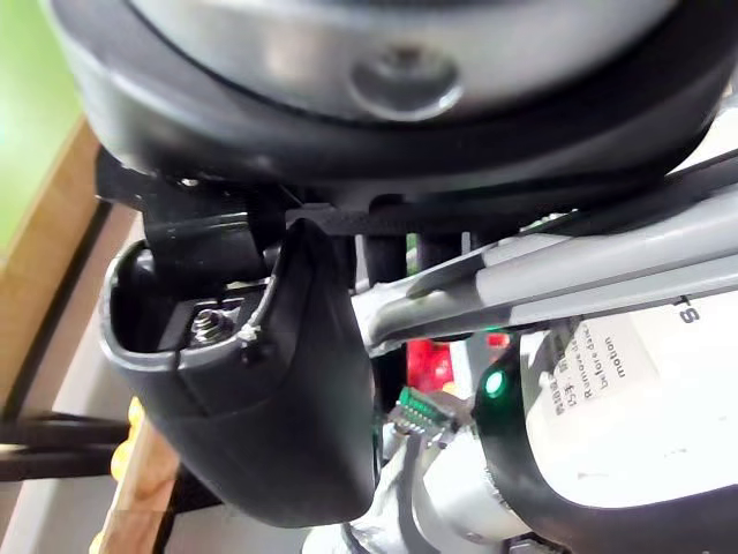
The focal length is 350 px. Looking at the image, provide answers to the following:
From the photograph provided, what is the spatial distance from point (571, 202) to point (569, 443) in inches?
2.33

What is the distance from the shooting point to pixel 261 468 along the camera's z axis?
0.212 ft

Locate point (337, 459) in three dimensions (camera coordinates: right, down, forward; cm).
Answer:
(-0.8, 3.8, 7.4)

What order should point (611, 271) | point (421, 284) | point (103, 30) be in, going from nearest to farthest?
point (103, 30), point (611, 271), point (421, 284)

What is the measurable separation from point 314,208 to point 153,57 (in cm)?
3.1

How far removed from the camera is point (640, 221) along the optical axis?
58 millimetres

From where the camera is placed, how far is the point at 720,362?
0.222ft

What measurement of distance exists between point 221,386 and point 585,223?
0.068 metres

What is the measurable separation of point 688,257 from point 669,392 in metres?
0.027

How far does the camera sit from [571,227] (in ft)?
0.217

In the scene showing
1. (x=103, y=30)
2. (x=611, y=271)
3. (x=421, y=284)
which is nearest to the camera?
(x=103, y=30)

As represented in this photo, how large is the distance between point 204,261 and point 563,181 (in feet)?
0.198

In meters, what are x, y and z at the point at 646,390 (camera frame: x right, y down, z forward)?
(0.053, 0.022, 0.069)

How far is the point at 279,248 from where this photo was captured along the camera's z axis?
60 millimetres

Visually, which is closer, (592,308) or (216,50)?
(216,50)

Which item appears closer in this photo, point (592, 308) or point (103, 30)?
point (103, 30)

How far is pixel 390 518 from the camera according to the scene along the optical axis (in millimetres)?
191

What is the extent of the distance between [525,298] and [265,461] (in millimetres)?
60

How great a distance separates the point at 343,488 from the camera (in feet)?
0.259

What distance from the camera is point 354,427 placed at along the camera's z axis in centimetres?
7.8

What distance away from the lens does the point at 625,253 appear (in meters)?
0.059

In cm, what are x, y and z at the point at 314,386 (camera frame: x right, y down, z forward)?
(-1.1, 1.9, 6.2)
